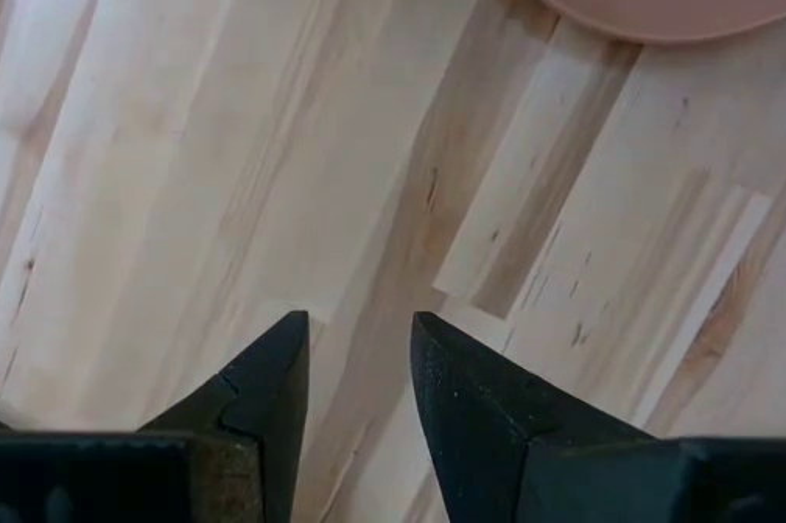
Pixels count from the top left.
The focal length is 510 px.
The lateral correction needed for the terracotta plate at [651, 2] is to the right.
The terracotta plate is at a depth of 10.1 inches.
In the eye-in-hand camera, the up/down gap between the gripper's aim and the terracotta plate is 3.4 inches up.
